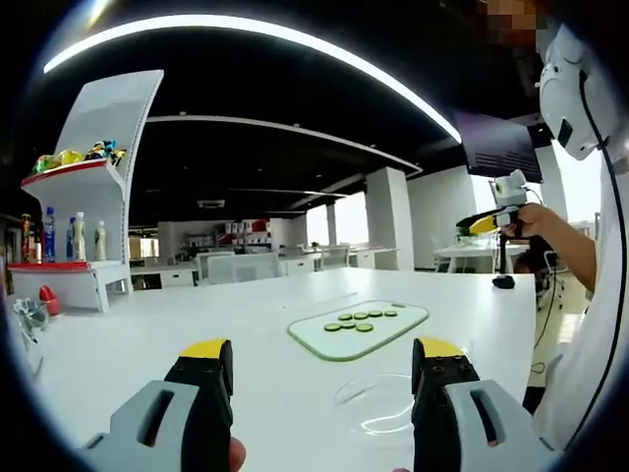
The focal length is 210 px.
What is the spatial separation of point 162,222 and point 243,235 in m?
2.704

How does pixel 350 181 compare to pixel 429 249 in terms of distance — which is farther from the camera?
pixel 350 181

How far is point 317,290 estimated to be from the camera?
779 mm

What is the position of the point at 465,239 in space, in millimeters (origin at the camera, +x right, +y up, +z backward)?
(1908, -2, -2265)

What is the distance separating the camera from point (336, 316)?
0.465 metres

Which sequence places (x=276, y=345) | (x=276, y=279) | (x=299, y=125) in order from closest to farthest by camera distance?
1. (x=276, y=345)
2. (x=276, y=279)
3. (x=299, y=125)

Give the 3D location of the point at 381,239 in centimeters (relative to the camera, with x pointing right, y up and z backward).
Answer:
(140.9, -0.3, -466.5)

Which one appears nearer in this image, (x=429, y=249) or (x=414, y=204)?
(x=429, y=249)

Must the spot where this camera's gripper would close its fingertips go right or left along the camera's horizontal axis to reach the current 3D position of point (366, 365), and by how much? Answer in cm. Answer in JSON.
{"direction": "right", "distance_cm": 6.7}

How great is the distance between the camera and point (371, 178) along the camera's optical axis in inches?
190.08

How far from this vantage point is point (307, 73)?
1841mm

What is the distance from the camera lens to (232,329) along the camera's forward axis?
1.325ft

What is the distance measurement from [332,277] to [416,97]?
2260 millimetres

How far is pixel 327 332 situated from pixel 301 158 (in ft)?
13.179

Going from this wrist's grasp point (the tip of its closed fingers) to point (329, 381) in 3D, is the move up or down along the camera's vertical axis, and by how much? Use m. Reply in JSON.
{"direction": "down", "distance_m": 0.132}

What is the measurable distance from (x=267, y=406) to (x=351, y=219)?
5851 mm

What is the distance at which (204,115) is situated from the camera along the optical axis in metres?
2.008

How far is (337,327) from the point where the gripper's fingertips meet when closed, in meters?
0.286

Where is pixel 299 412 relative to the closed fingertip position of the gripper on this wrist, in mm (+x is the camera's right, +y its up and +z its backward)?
(-20, -133, -39)

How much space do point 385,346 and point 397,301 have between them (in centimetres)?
26.1

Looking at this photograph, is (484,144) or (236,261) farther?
(236,261)

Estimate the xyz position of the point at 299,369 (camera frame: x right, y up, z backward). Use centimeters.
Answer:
(-3.1, -18.6, -25.6)

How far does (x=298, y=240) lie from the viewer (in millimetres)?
5928

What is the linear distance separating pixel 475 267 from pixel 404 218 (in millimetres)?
2717

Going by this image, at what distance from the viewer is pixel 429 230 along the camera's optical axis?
4760 mm

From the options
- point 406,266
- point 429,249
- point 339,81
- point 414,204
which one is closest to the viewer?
point 339,81

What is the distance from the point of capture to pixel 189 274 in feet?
6.404
